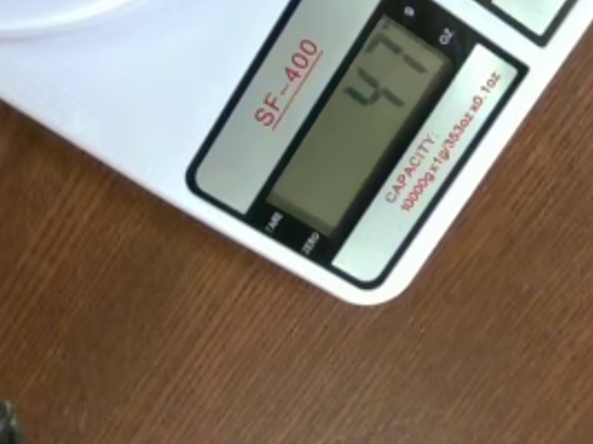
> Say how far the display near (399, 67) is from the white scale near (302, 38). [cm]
Approximately 2.4 centimetres.
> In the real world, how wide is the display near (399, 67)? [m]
Approximately 0.019 metres.
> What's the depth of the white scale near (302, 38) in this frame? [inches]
Approximately 6.5 inches.
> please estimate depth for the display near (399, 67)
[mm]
Approximately 169 millimetres.
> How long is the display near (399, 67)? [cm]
Approximately 5.2 centimetres.
